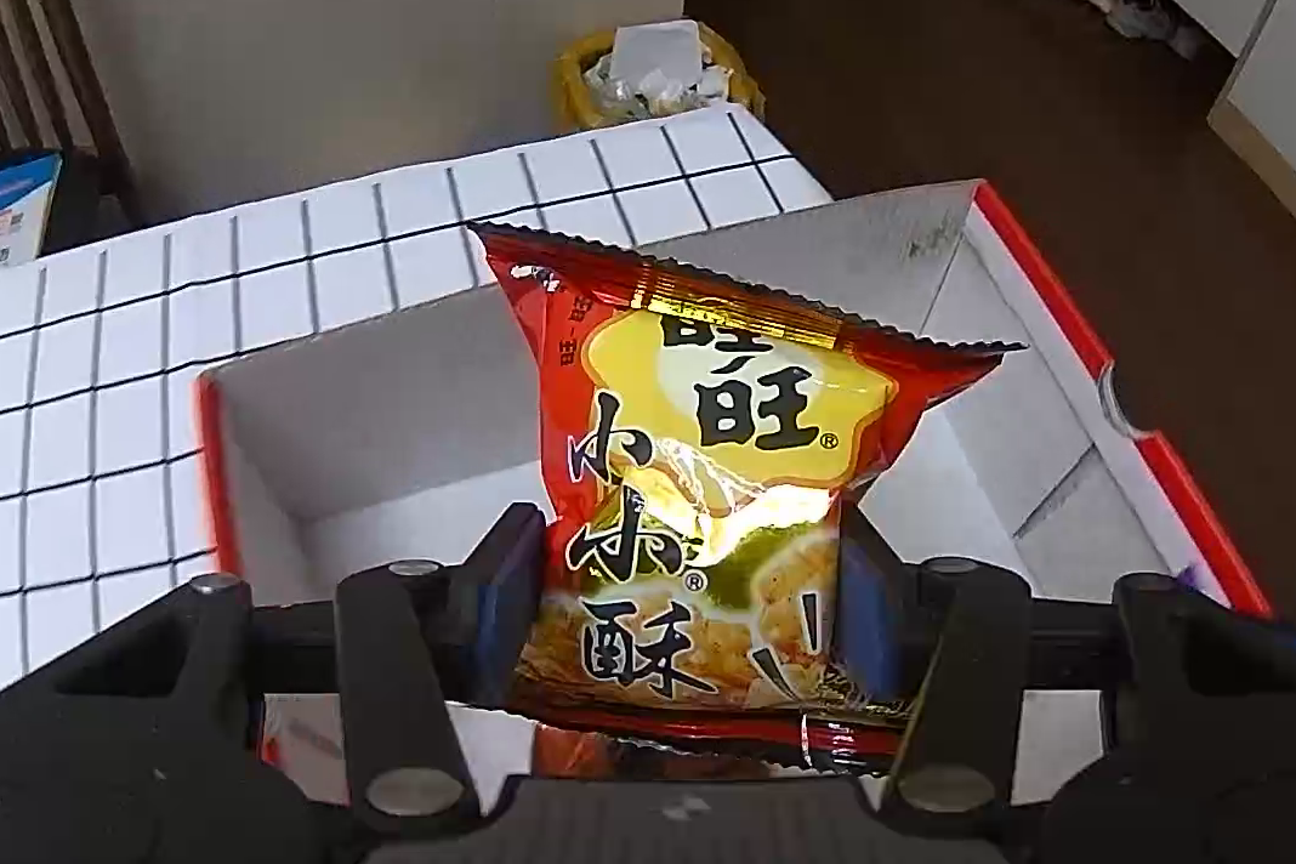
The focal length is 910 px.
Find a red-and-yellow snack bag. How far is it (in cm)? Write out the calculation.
Position in the image: (715, 415)
Edge pixels: (632, 706), (738, 283)
Size in the image = √((738 − 632)² + (706 − 283)²) = 436 px
Actual size ≈ 7.2 cm
Depth = focal length × actual size ÷ size in the image = 910 × 7.2 ÷ 436 = 15.0 cm
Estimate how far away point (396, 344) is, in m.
0.272
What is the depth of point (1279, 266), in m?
1.516
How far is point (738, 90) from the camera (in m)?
1.204
